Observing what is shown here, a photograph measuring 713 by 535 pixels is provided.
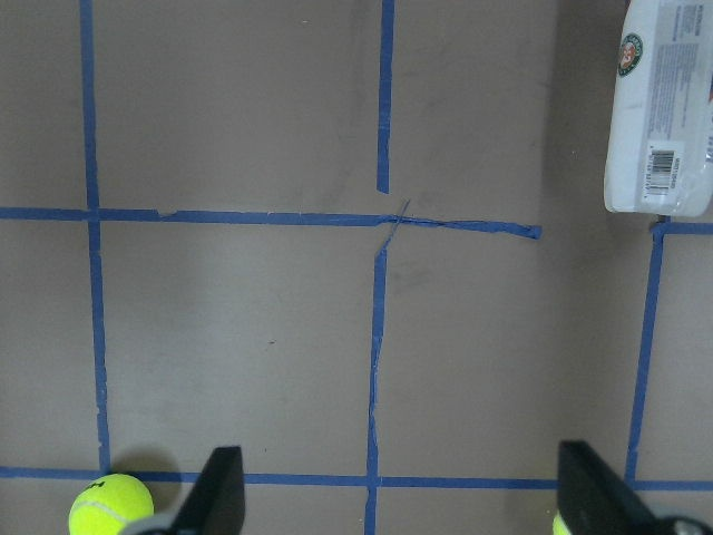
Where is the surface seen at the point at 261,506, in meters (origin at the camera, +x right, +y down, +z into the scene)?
(-0.089, 0.218, 0.475)

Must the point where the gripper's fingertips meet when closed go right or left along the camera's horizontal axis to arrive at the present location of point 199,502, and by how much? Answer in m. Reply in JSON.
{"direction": "left", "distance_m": 0.048}

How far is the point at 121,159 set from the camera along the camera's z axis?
427mm

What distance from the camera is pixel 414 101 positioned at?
421mm

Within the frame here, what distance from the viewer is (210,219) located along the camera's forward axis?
434 mm

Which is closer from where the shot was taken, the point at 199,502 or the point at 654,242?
the point at 199,502

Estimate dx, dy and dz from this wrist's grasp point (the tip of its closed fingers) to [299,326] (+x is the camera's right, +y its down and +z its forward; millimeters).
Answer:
(-63, -9, 289)

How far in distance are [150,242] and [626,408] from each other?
0.44 m

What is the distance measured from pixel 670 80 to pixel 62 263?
1.616ft

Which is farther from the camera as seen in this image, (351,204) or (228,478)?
(351,204)

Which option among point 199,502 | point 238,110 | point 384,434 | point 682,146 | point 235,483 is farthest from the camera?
point 384,434

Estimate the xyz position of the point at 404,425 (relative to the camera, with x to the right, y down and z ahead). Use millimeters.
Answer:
(42, 140, 463)

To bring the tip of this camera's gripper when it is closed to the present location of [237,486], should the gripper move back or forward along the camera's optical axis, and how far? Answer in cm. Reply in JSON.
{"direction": "back", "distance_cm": 2.1}

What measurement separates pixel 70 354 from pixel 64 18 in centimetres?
27.9

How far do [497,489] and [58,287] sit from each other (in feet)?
1.41

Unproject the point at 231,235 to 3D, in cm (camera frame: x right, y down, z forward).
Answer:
(-10.7, -2.8, 43.7)

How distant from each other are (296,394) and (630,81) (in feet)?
1.19

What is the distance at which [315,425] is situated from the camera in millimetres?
463

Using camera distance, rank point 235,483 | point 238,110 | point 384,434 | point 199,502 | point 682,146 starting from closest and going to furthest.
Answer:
point 199,502 < point 235,483 < point 682,146 < point 238,110 < point 384,434

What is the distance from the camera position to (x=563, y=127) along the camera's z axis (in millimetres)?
426

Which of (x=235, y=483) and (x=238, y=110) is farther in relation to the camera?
(x=238, y=110)

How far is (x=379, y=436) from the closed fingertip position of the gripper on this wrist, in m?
0.32

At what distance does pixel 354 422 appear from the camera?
46.3 cm

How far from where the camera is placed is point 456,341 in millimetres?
452

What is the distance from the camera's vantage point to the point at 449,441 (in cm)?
46.6

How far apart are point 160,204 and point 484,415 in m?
0.34

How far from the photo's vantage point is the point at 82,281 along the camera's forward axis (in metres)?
0.44
